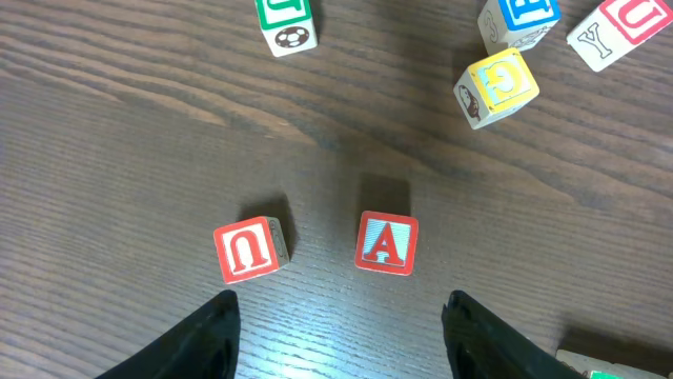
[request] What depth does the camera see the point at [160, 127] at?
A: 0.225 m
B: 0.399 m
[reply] A
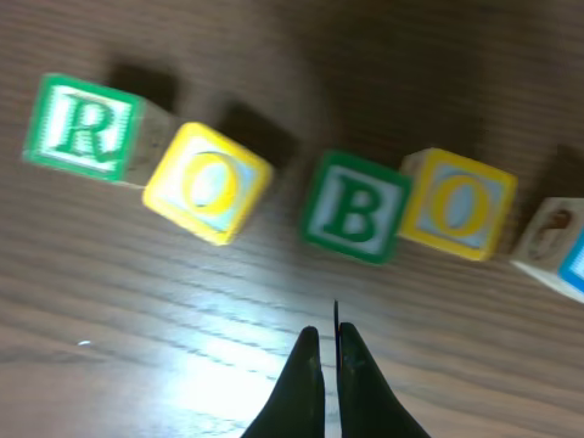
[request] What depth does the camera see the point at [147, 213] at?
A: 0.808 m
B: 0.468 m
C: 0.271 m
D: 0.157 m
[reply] D
